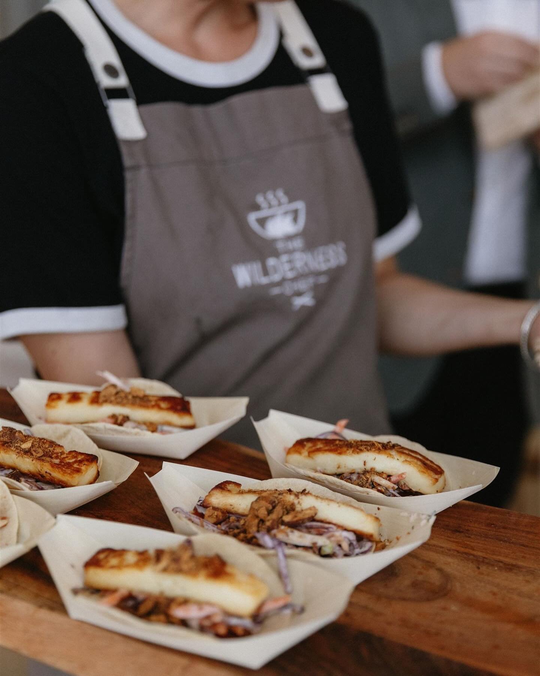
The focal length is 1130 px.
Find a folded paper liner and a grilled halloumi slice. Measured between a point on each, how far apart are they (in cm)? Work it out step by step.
Folded paper liner: pixel (233, 650), depth ≈ 60.4 cm
Grilled halloumi slice: pixel (177, 578), depth ≈ 62.8 cm
Difference in the image plane ≈ 4.6 cm
Depth difference = 62.8 - 60.4 = 2.4 cm
Total distance = √(difference in the image plane² + depth difference²) = √(4.6² + 2.4²) = 5.2 cm
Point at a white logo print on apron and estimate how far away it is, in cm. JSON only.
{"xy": [290, 253], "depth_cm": 97.9}
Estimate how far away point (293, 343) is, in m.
0.995
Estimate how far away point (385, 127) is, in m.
1.112
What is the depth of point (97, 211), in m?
0.924
